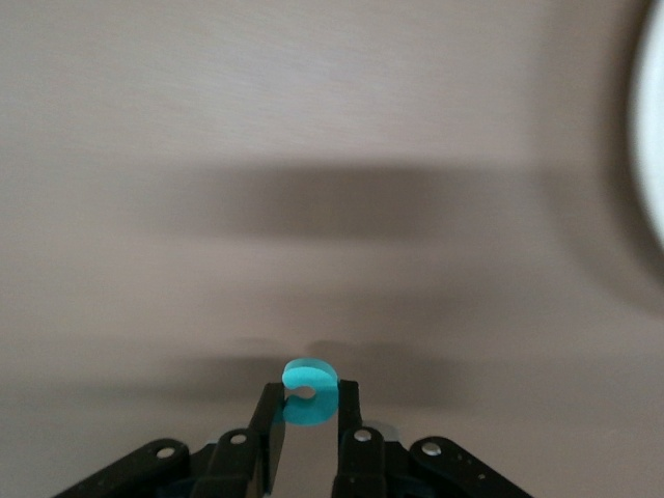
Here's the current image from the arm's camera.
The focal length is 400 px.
Query: please estimate depth for the surface at 579,278
Answer in mm.
Result: 171
Query: What distance is there between the surface at 154,451 and the surface at 643,20 in mm?
Result: 216
Query: the camera and the surface at 326,255 more than 100 mm apart?
Result: Yes.
